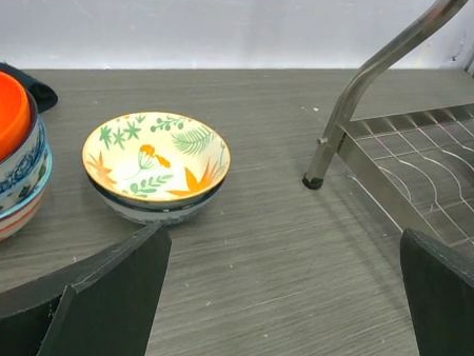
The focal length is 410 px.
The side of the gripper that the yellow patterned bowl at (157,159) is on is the left.
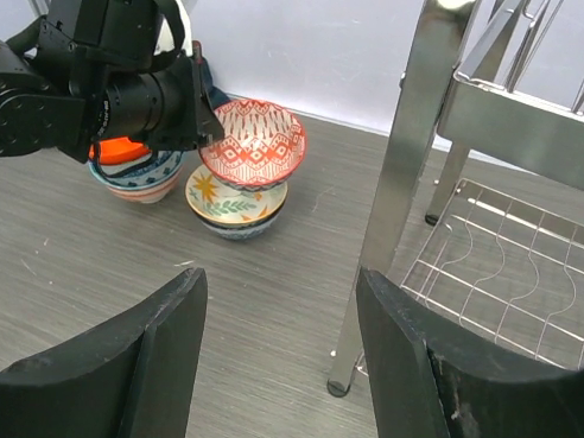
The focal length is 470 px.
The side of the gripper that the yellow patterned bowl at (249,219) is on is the left.
